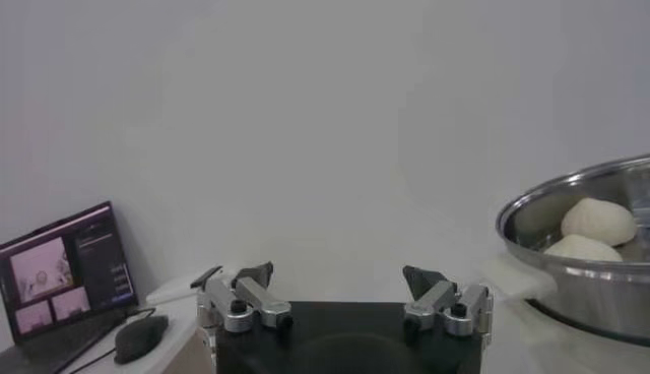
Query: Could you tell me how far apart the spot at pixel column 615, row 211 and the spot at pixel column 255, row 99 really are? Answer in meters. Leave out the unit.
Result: 0.630
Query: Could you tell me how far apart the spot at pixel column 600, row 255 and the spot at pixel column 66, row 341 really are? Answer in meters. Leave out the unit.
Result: 0.909
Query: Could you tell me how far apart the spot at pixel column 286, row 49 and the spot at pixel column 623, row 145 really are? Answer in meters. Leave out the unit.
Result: 0.674
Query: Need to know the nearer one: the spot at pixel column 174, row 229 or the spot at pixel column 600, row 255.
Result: spot at pixel column 600, row 255
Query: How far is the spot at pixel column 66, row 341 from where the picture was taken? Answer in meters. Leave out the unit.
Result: 0.672
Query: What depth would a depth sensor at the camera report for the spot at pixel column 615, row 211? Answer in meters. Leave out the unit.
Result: 0.414
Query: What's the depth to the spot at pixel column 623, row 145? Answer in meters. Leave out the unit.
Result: 0.622
